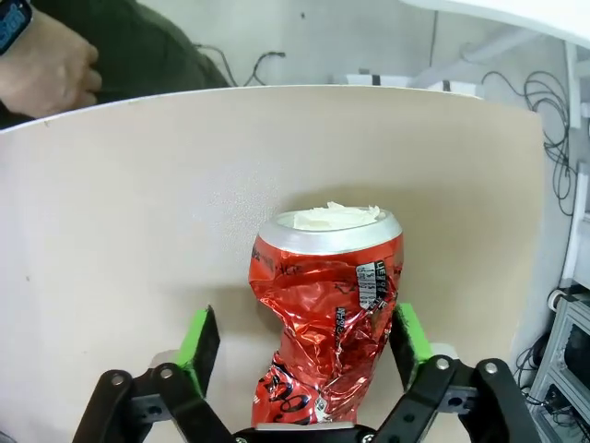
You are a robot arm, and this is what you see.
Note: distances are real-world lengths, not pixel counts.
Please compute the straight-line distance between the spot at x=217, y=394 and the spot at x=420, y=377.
I'd say 13.3 centimeters.
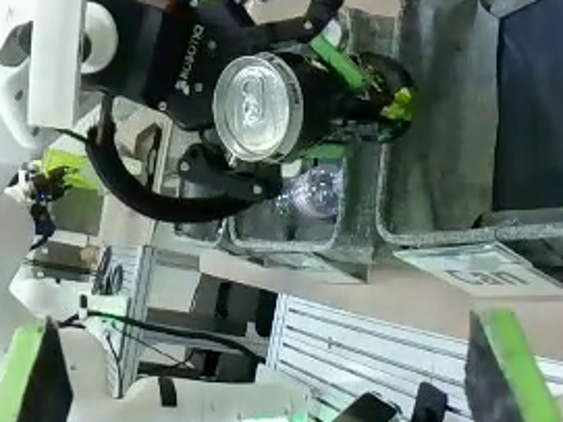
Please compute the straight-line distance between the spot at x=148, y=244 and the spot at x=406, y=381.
I'd say 171.9 centimeters.
